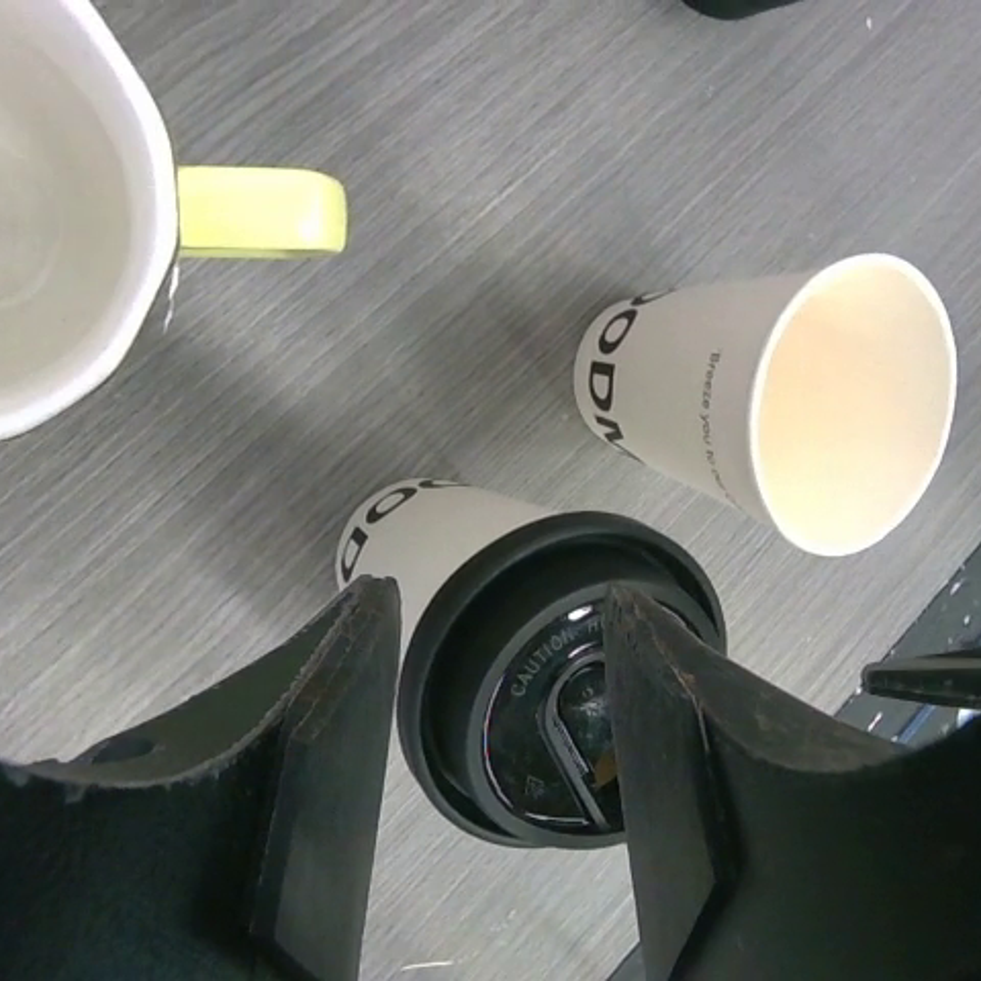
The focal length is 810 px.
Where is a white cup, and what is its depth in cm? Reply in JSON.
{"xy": [793, 397], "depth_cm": 27.2}
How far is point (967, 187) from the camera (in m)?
0.40
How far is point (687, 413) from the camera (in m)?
0.24
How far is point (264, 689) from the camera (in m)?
0.09
